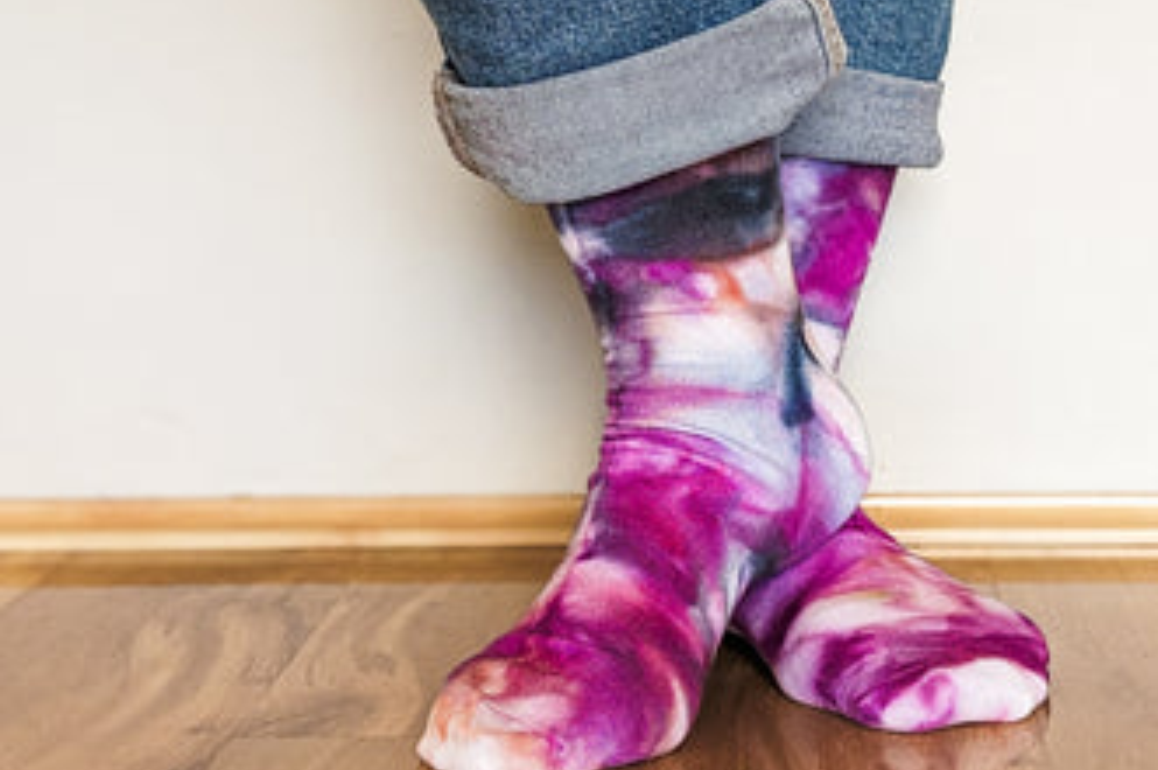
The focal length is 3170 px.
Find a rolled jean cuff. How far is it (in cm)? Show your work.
Pixel: (648, 103)
Endpoints: (460, 159), (841, 43)
Size in the image = sqrt((841 - 460)^2 + (159 - 43)^2) = 398 px
Real size ≈ 16.5 cm
Depth = focal length * real size / size in the image = 3170 * 16.5 / 398 = 131.4 cm
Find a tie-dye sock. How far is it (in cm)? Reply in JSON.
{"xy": [662, 477], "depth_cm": 137.8}
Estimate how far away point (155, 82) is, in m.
1.699
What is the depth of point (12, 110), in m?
1.713
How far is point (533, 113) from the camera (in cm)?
130.6
